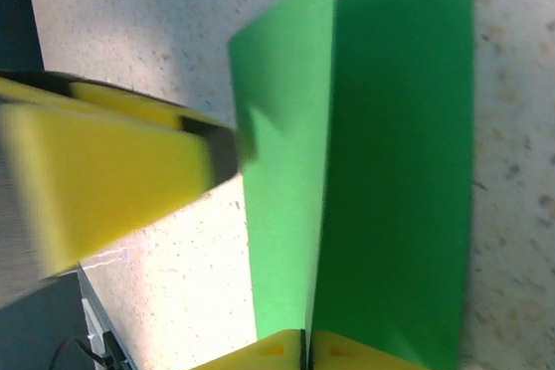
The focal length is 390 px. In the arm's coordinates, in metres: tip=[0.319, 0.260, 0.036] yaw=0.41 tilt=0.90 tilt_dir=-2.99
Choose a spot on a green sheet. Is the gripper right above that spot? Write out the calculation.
Green sheet: pixel (391, 255)
Going straight down, the gripper lands at: (376, 314)
Gap right in the image ≈ 0.004 m
Gap up in the image ≈ 0.018 m
Image right, in the arm's axes = (cos(yaw), sin(yaw)) = (cos(0.41), sin(0.41)) = (0.917, 0.399)
Image up, in the arm's axes = (-sin(yaw), cos(yaw)) = (-0.399, 0.917)
Move = gap right × image right + gap up × image up = 0.004 × (0.917, 0.399) + 0.018 × (-0.399, 0.917) = (-0.004, 0.018) m
Goal = tip + move = (0.319, 0.260) + (-0.004, 0.018) = (0.315, 0.278) m
Distance to move = √((-0.004)² + 0.018²) = 0.018 m
Lined up (within 0.02 m)? 0.018 < 0.02, so yes
